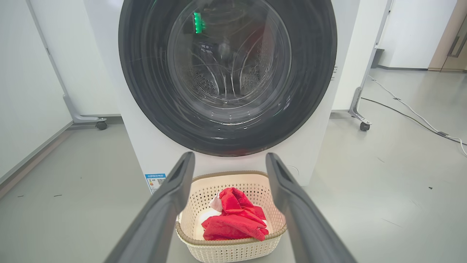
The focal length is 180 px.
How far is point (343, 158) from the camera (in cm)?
84.2
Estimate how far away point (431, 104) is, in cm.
146.5
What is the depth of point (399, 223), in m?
0.55
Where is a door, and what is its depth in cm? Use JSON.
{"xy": [226, 73], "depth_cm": 47.1}
